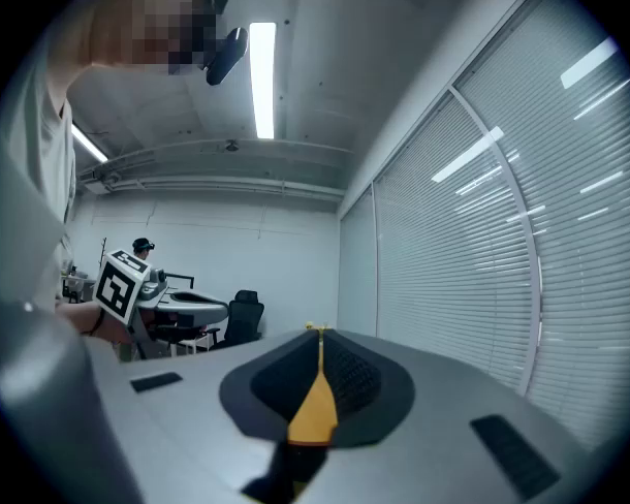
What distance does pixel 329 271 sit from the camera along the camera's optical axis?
2613 millimetres

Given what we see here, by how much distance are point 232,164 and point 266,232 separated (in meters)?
1.528

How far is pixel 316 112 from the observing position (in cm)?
184.3

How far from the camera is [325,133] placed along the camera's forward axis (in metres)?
2.213

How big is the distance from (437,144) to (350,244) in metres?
1.497

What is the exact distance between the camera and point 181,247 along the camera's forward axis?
2.376 metres

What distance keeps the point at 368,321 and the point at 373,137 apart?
198.9cm

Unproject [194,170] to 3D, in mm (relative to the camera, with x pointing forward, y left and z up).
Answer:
(2473, 2418, 1621)

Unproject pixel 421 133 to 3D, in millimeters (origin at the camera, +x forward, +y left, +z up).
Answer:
(808, -753, 844)

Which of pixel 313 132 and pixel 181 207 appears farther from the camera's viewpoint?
pixel 181 207

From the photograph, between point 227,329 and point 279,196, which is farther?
point 279,196

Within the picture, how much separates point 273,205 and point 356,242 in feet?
5.859

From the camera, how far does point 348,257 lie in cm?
209.6

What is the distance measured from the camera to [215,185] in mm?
2278

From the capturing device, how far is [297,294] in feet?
8.054

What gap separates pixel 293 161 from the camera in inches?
104.94

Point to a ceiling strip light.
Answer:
[260, 77]
